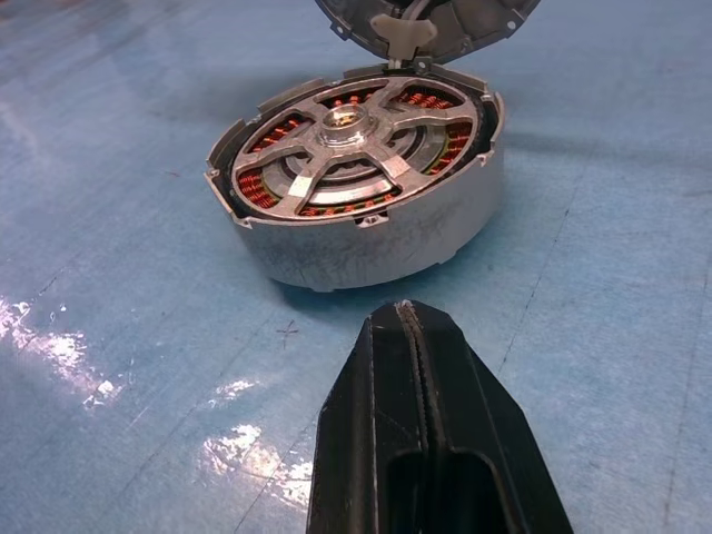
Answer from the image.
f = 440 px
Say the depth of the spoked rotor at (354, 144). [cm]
14 cm
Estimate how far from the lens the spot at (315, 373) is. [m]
0.12 m
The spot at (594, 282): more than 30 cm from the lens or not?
nope
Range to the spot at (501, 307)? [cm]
13 cm
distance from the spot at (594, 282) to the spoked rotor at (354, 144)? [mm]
82 mm
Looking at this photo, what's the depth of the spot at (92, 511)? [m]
0.11 m
